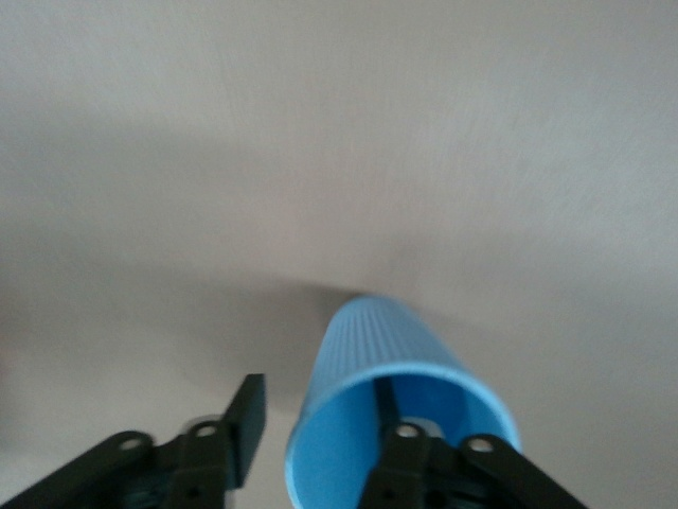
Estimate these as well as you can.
Say the depth of point x=263, y=35. Round it. About 20 cm.
Camera distance of point x=527, y=29? Round it. Around 20 cm.
Can you tell how far point x=564, y=169 is from the camera? Round it. Roughly 22 cm from the viewpoint.
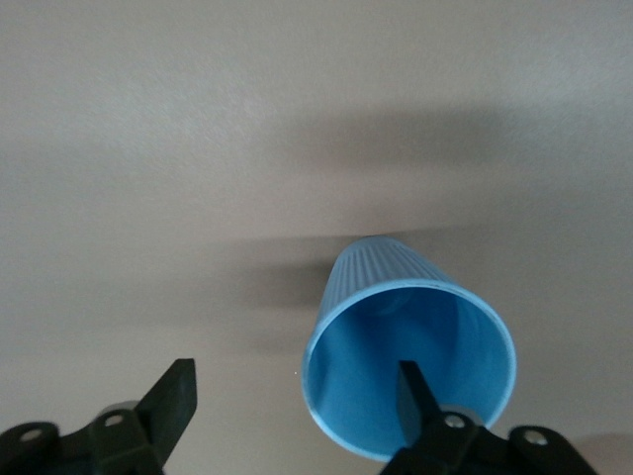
Say the depth of point x=385, y=336. Round it. About 24 cm.
Camera distance of point x=59, y=418? Round it. Around 29 cm.
Can you tell how far point x=451, y=424 is from the camera? Round it. Roughly 11 cm from the viewpoint.
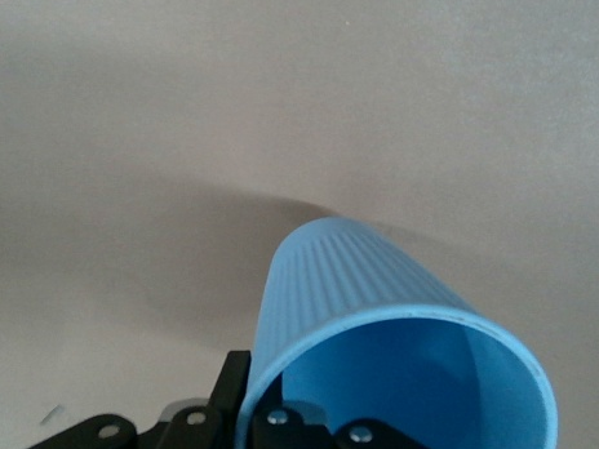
Say the depth of point x=400, y=173. Round it. About 24 cm.
Camera distance of point x=240, y=138? Round it. Around 23 cm.
Can you tell how far point x=273, y=302 is from the camera? Round it. Roughly 17 cm from the viewpoint.
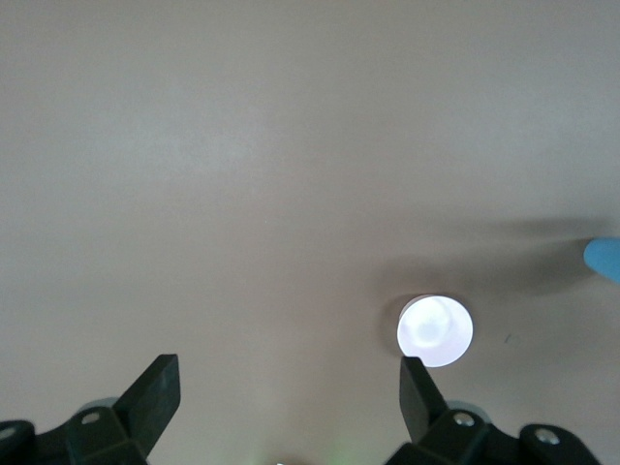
Say the depth of point x=266, y=257. Round it. About 63 cm.
Camera distance of point x=510, y=136? Round it. Around 58 cm.
Can you tell how far point x=125, y=115 is from the camera? Round it. Roughly 59 cm from the viewpoint.
